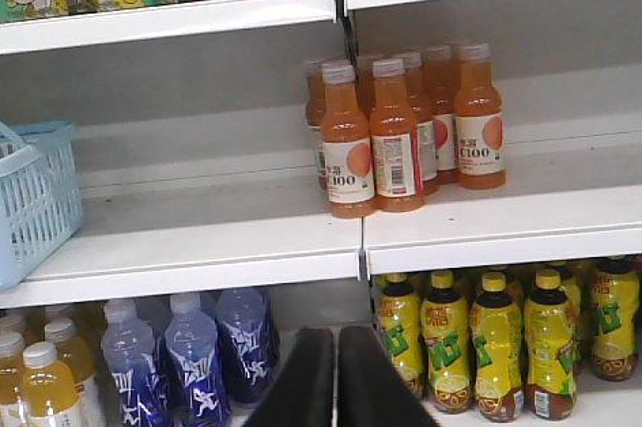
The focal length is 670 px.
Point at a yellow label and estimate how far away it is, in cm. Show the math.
Position in the image: (444, 318)
Edge pixels: (429, 356), (468, 353)
Size in the image = √((468 - 429)² + (356 - 353)²) = 39 px
True size ≈ 5.4 cm
Distance from the camera = focal length · true size / size in the image = 670 · 5.4 / 39 = 92.8 cm
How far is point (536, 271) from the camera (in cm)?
88.3
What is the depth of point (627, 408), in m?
0.911
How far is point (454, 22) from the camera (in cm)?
103.2
